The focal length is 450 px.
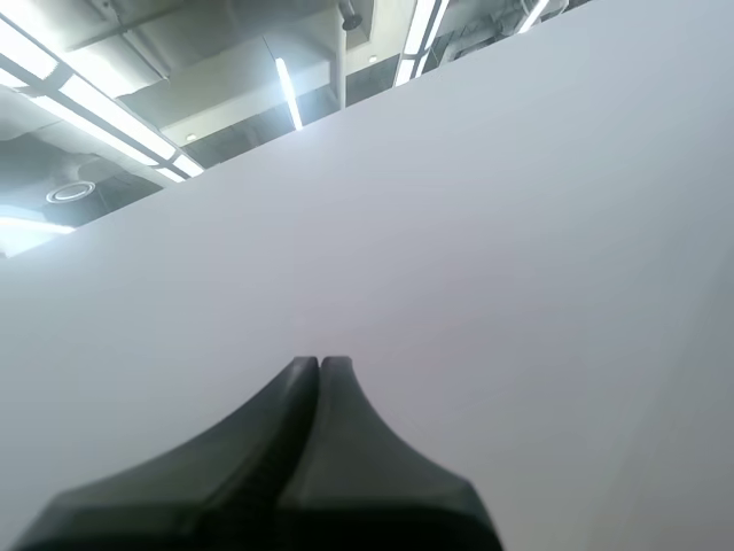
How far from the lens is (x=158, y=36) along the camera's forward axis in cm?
210.2

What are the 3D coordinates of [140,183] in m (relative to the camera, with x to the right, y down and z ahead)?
(-2.078, -0.807, 3.925)

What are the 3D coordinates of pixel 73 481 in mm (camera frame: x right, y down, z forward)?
(-322, 222, 472)

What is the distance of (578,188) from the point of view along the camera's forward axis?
513mm

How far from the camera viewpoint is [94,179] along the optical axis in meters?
3.451

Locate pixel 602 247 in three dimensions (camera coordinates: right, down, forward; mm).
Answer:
(264, -31, 515)

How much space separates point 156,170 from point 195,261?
298.5 cm

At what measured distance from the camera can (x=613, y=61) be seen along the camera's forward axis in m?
0.518

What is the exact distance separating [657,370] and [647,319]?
6.2 cm

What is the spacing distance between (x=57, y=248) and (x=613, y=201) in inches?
24.47

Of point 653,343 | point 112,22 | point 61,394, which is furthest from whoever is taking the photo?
point 112,22

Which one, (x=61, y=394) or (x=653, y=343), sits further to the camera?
(x=653, y=343)

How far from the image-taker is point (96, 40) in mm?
1943

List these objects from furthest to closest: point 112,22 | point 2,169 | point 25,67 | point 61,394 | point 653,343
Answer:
point 2,169 > point 112,22 > point 25,67 > point 653,343 > point 61,394

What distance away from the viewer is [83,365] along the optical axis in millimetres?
474

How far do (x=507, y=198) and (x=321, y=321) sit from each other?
0.826 feet

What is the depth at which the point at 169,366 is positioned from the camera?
0.481 m

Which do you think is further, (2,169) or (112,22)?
(2,169)

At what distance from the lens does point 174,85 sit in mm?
3245

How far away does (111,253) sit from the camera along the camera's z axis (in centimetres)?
47.8

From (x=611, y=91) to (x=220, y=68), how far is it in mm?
3367

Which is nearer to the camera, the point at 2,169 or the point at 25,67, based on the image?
the point at 25,67

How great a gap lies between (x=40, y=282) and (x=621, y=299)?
0.646 meters
